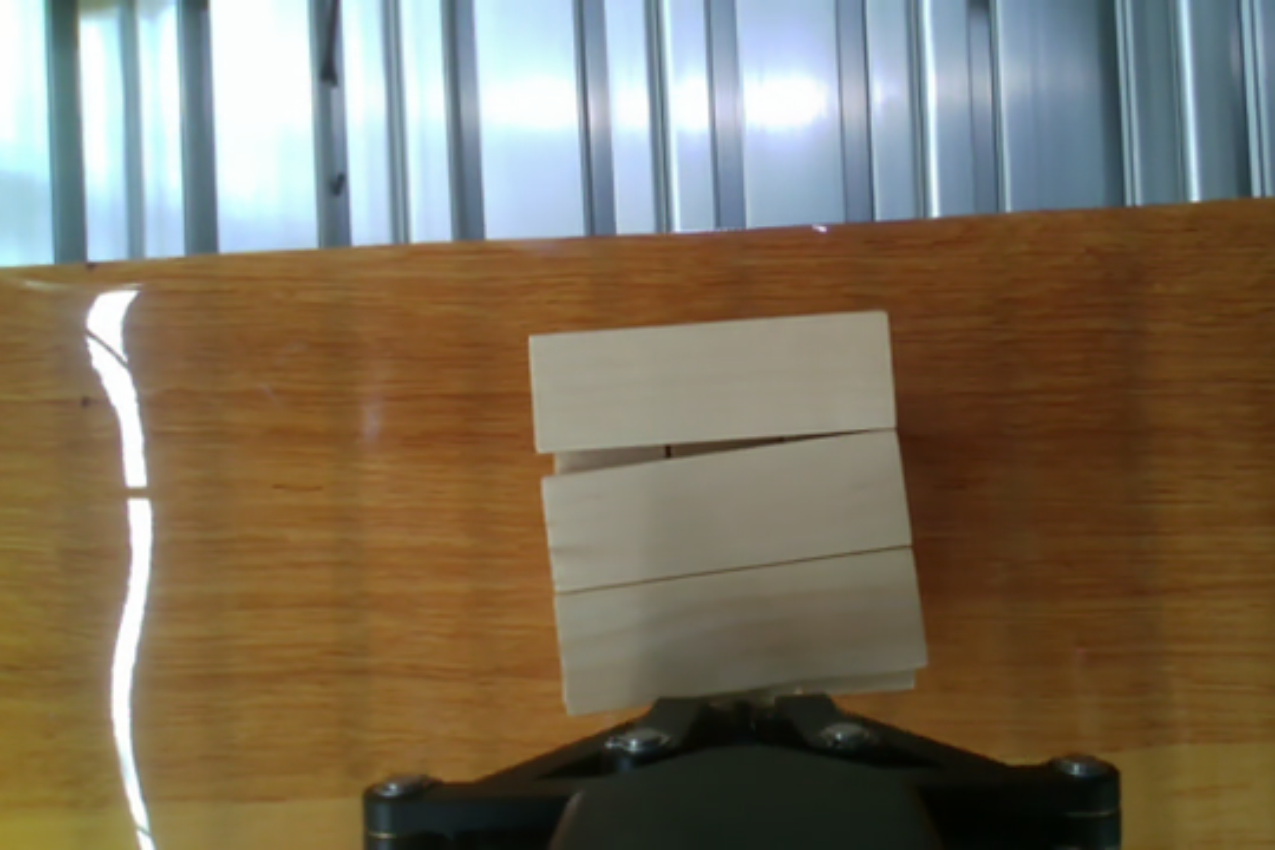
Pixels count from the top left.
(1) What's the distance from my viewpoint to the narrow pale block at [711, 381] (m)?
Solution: Approx. 0.22 meters
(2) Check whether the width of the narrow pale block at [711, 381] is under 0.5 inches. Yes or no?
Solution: No
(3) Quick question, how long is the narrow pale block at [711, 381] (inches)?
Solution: Approx. 3 inches
